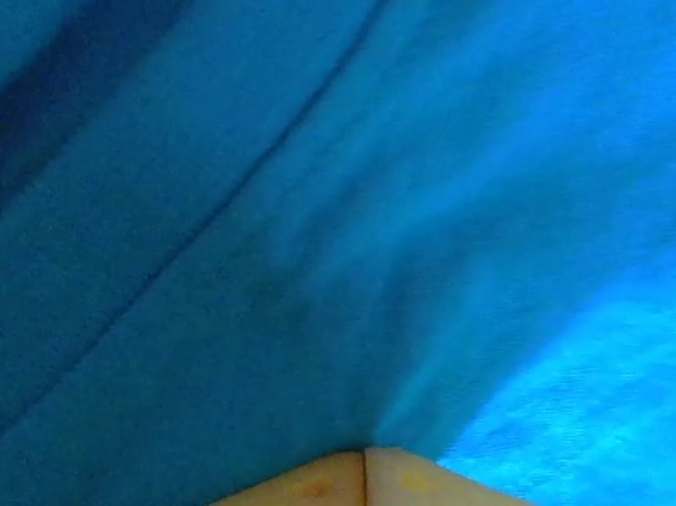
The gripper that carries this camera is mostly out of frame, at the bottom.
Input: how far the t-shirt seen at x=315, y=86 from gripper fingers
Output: 5.6 centimetres from the fingertips.
